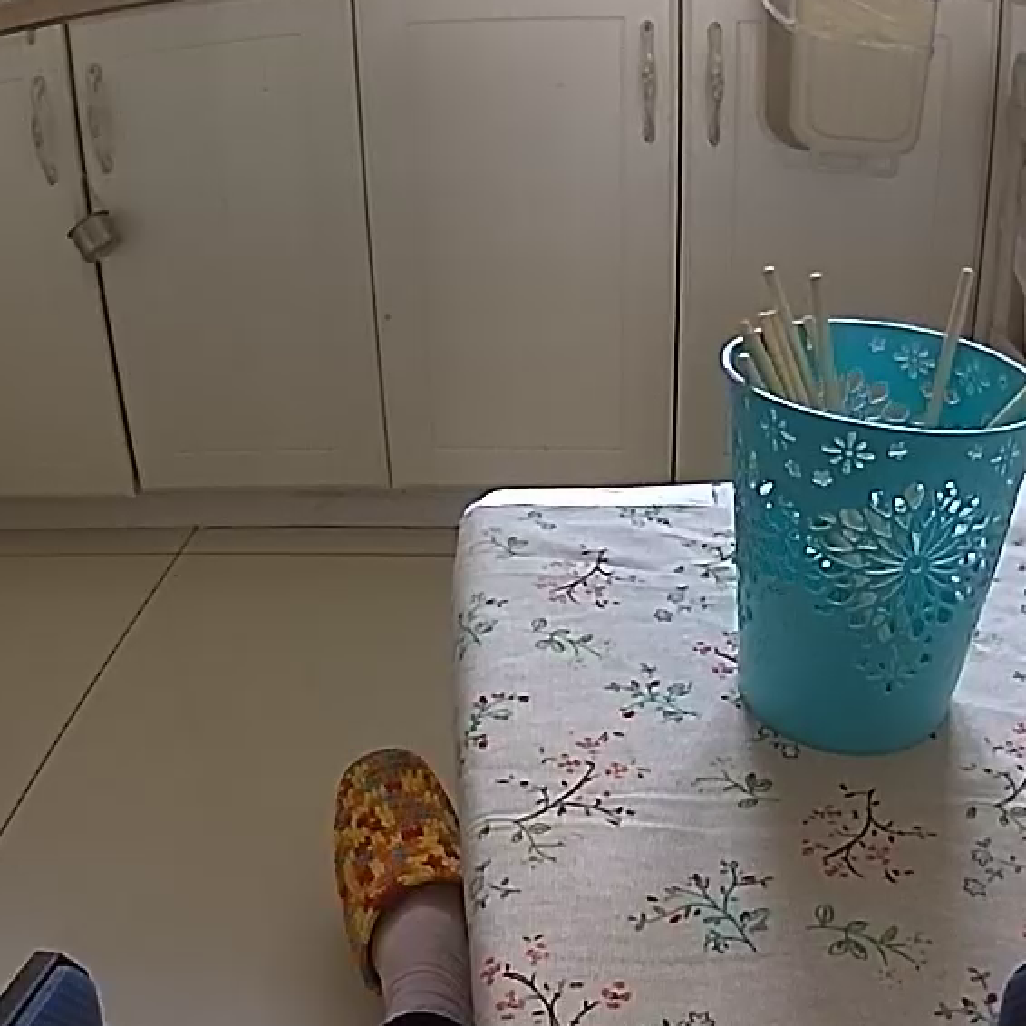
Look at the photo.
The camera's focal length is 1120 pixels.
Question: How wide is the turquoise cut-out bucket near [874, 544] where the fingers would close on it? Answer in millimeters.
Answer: 114 mm

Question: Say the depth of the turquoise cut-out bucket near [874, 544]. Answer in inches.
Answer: 16.3 in

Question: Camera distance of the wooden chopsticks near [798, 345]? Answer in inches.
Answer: 18.7 in

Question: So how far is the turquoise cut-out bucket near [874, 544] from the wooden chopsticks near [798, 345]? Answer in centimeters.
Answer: 11.4 cm

